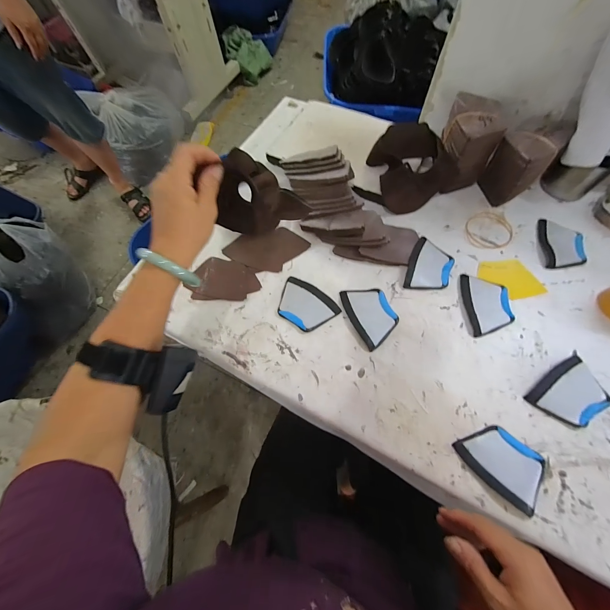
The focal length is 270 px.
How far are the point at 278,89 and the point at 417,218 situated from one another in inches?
70.23

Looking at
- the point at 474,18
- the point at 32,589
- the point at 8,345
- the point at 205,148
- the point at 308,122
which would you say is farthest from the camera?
the point at 8,345

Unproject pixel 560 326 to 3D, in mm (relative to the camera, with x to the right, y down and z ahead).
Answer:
(395, 33, 424)

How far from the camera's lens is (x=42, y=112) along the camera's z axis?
1055mm

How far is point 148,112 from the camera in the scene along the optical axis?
140.9 centimetres

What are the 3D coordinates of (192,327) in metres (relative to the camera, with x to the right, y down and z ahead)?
(-0.189, 0.037, 0.460)

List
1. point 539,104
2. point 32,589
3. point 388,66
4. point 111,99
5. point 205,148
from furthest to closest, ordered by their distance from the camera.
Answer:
point 111,99 → point 388,66 → point 539,104 → point 205,148 → point 32,589

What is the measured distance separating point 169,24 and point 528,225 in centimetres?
172.6

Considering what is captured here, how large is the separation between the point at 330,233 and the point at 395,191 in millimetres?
143

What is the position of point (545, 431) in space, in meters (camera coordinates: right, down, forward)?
(0.325, 0.170, 0.371)

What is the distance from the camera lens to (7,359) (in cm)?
96.4

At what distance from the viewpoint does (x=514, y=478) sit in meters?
0.350

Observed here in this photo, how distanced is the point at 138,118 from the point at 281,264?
1.413 m

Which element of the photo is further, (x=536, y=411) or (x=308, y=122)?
(x=308, y=122)

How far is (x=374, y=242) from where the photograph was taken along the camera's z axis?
47.0 cm

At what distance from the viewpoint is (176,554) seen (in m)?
0.925

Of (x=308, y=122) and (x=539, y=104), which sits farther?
(x=308, y=122)

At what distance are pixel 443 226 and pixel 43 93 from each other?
1406 mm

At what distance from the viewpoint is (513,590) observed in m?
0.246

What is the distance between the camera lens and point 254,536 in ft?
1.387

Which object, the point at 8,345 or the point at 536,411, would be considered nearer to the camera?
the point at 536,411

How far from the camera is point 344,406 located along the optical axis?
1.325 feet

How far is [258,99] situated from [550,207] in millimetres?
1833
